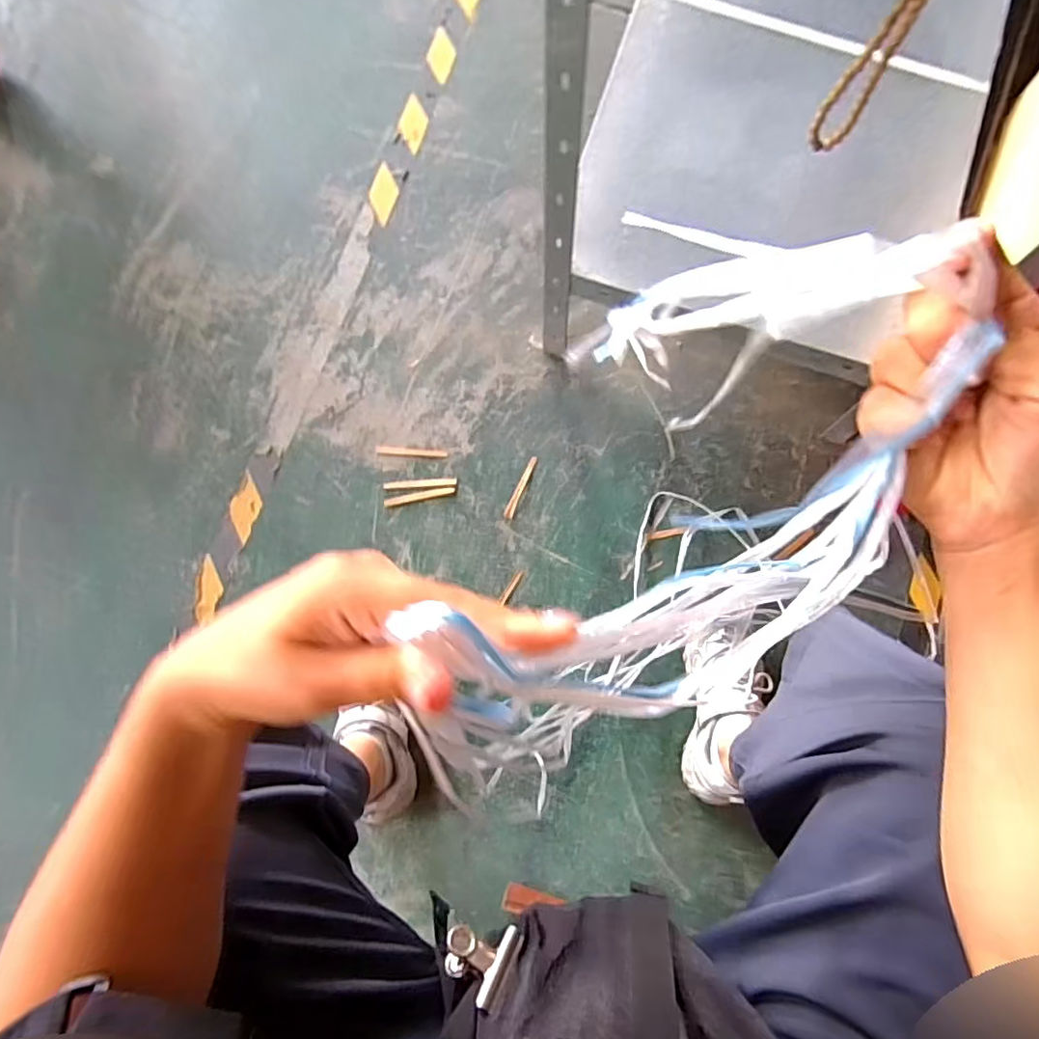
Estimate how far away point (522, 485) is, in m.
0.90
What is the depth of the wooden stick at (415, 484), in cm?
89.8
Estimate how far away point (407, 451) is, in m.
0.90
